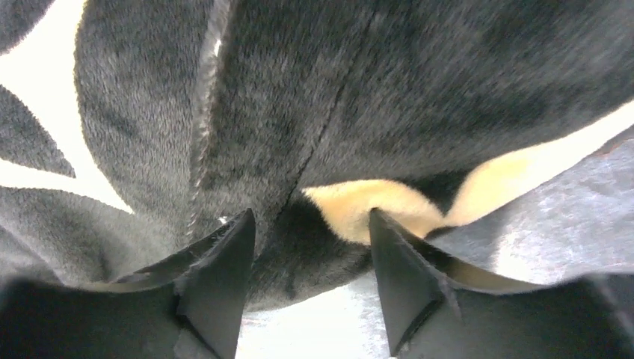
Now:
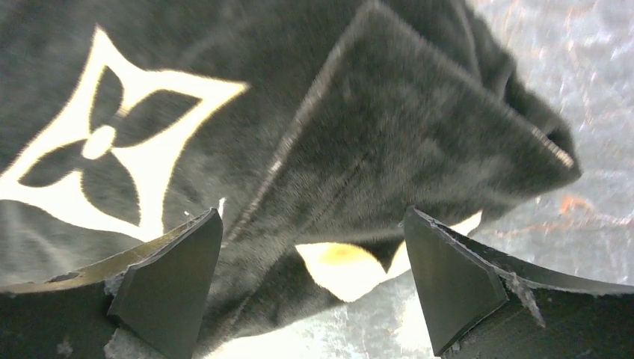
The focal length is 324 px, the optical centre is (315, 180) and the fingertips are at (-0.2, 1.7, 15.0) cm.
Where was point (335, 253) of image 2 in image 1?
[361, 195]
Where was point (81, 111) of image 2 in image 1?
out of view
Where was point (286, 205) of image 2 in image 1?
[257, 123]
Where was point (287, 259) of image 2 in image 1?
[294, 209]
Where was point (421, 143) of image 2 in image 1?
out of view
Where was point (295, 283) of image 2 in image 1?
[310, 240]
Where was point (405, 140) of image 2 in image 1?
out of view
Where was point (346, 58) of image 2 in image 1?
out of view
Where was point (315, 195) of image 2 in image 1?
[301, 101]
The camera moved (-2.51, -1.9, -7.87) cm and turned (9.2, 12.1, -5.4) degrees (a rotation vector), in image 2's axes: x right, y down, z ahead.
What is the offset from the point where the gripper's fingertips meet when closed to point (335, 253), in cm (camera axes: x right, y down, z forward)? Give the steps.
Match in image 1: (361, 195)
Lens distortion: small
Corrected for the turn = (361, 195) rotated by (-9.2, -12.1, 5.4) degrees = (288, 249)
Parallax in x = 288 − 335 = -47 px
Pixels from centre = 288 − 315 = -27 px
Depth = (focal length × move right − pixels from centre × move ahead) ÷ parallax = (324 × (-2.51) − (-27) × (-7.87)) ÷ (-47) = (-813.24 − 212.49) ÷ (-47) = -1025.73 ÷ (-47) = 21.8 cm
Right of the camera = (x − centre x) × depth ÷ focal length = (335 − 315) × 21.8 ÷ 324 = 1.3 cm
Down from the camera = (y − centre y) × depth ÷ focal length = (253 − 180) × 21.8 ÷ 324 = 4.9 cm
From the fingertips = (right, down, depth) − fingertips = (1.3, 4.9, 21.8) − (-0.2, 1.7, 15.0) = (1.5, 3.2, 6.8) cm
Would the fingertips close on that exact spot? no
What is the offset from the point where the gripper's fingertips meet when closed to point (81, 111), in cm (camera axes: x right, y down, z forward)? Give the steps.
Match in image 1: out of view, so can't triangulate
Estimated depth ≈ 19.3 cm
Right of the camera ≈ -14.1 cm
Down from the camera ≈ -4.2 cm
From the fingertips = (right, down, depth) − fingertips = (-14.1, -4.2, 19.3) − (-0.2, 1.7, 15.0) = (-13.9, -5.9, 4.3) cm
Would the fingertips close on that exact spot? no
